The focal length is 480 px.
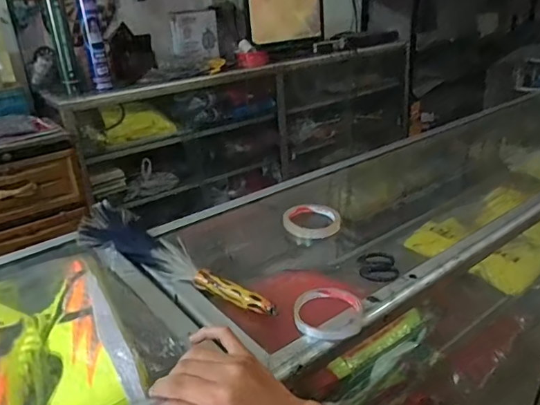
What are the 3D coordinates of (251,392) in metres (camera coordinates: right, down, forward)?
(-0.015, 0.149, 0.374)

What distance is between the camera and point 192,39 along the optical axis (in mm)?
2201

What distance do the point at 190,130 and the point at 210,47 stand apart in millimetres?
458

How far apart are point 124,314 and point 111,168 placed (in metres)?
1.584

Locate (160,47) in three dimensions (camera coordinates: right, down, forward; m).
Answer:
(-0.485, -0.686, 2.112)

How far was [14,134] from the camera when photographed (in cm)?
163.4

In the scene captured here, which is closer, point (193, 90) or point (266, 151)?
point (193, 90)

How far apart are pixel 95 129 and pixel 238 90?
0.691 metres

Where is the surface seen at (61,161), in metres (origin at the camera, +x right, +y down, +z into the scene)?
(-0.715, -0.141, 1.645)

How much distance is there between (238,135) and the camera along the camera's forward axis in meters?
2.416

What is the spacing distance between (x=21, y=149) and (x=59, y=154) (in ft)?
0.389

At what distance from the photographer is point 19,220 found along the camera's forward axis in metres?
1.604

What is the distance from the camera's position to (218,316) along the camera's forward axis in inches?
22.75

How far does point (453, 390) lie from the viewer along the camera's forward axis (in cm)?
127.6

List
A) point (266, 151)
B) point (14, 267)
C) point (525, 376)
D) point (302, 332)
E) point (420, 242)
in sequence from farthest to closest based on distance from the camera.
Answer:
point (266, 151) > point (525, 376) > point (420, 242) > point (14, 267) > point (302, 332)

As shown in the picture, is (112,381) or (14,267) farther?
(14,267)

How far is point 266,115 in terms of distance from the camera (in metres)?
2.346

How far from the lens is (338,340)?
53.6 cm

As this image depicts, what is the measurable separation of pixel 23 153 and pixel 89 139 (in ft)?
1.205

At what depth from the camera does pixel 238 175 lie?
7.545ft

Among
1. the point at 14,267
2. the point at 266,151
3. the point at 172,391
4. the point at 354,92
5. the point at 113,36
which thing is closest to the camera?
the point at 172,391

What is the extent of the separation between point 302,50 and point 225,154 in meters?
0.670

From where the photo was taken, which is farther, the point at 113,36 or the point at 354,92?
the point at 354,92
